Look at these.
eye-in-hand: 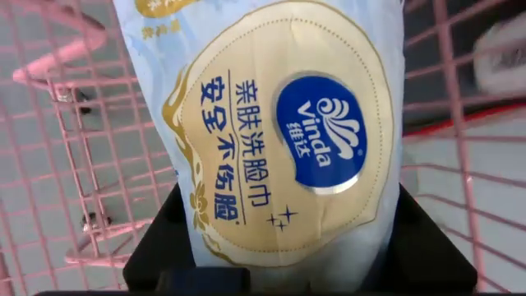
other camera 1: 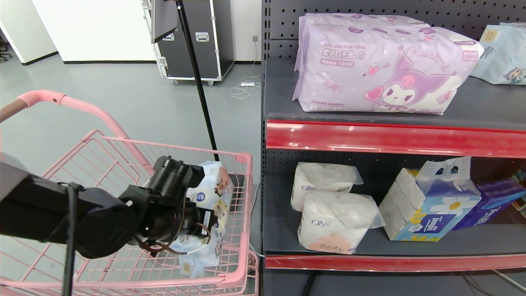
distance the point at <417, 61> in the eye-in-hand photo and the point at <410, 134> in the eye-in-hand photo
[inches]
Estimated: 2.9 inches.
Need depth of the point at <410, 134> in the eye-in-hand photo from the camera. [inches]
It's roughly 11.1 inches from the lens.
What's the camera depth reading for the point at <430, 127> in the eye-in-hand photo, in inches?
That's 11.1 inches.
